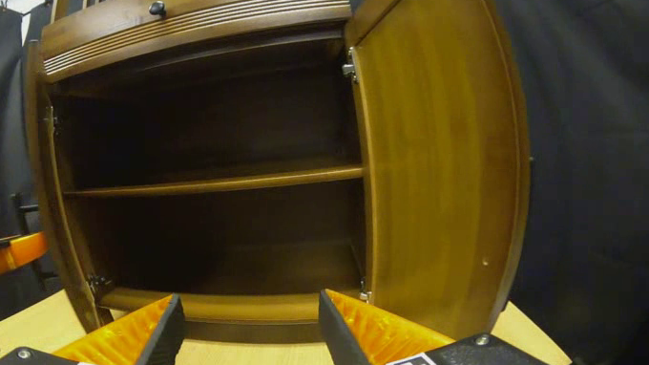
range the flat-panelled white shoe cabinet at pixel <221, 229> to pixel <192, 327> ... No flat-panelled white shoe cabinet visible.
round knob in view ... Yes.
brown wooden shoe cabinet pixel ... <199, 8>
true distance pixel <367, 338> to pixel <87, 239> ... 62.5 cm.
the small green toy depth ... Small green toy not found.
